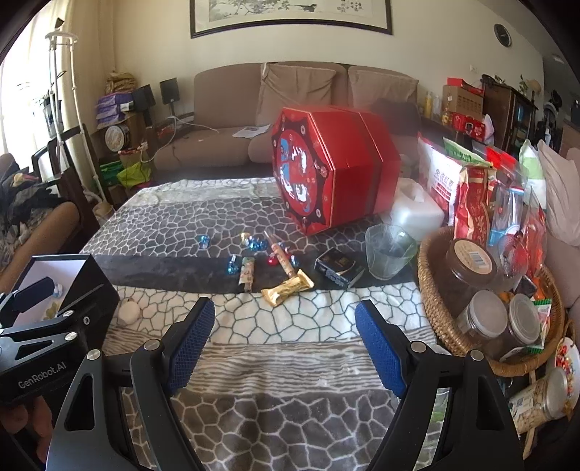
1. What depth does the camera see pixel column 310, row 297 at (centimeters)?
35.5cm.
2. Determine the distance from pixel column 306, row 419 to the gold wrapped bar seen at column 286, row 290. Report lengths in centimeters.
20.1cm.
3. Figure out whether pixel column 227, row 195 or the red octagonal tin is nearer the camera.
The red octagonal tin.
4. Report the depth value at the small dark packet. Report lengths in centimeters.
36.4cm.
